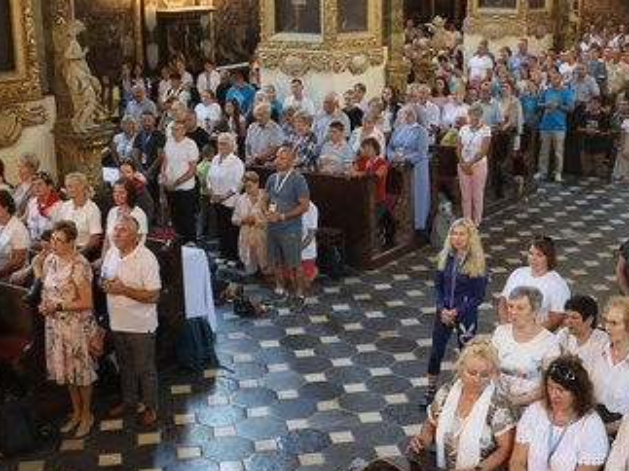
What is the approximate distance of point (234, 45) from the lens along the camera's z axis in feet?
74.6

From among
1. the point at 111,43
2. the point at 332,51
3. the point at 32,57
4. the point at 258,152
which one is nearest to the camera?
the point at 32,57

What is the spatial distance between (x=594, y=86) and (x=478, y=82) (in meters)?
2.66

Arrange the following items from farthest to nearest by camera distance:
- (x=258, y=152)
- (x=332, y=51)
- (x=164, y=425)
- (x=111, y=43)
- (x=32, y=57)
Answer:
(x=111, y=43)
(x=332, y=51)
(x=258, y=152)
(x=32, y=57)
(x=164, y=425)

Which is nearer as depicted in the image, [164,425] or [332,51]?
[164,425]

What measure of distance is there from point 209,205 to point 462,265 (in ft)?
19.9

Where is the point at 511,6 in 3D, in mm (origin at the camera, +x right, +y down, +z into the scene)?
(4013, -4661, 20251)

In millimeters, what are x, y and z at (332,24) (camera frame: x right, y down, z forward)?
(259, -3116, 14650)

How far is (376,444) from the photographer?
24.5 ft

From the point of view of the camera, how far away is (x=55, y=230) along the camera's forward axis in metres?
7.20

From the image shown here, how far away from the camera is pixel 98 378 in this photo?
26.6ft

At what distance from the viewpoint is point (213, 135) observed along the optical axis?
1369 centimetres

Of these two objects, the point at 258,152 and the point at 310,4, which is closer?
the point at 258,152

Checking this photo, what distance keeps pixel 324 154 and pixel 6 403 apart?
5.32 metres

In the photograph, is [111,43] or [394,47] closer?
[394,47]

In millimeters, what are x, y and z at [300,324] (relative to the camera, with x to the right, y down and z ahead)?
(-138, 899, 9946)

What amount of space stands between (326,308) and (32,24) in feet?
13.8

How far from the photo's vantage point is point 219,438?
764 centimetres

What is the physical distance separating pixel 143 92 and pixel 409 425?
338 inches

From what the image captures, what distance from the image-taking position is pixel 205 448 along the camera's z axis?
7.49 meters

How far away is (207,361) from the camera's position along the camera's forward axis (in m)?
8.93

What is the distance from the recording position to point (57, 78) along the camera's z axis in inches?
414

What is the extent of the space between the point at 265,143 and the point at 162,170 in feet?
4.98
